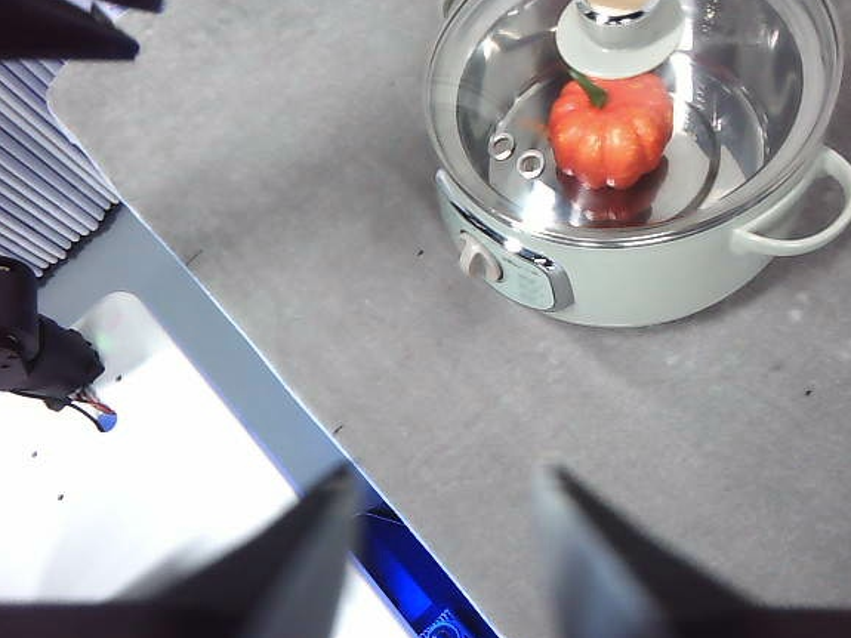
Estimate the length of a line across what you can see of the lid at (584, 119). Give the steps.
True size ≈ 23.3 cm
Edges: (428, 119), (829, 119)
Apparent size = 829 - 428 = 401 px
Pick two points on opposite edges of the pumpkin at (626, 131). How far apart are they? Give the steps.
True size ≈ 7.9 cm
Edges: (549, 128), (670, 133)
Apparent size = √((670 - 549)² + (133 - 128)²) = 121 px
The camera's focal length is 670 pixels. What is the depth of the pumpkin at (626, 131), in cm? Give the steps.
Distance from the camera = focal length · true size / apparent size = 670 · 7.9 / 121 = 43.7 cm
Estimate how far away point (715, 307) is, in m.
0.476
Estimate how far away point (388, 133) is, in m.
0.599
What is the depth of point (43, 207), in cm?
153.2
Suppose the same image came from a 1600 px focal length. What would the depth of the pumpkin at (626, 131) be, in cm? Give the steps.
Distance from the camera = focal length · true size / apparent size = 1600 · 7.9 / 121 = 104.5 cm
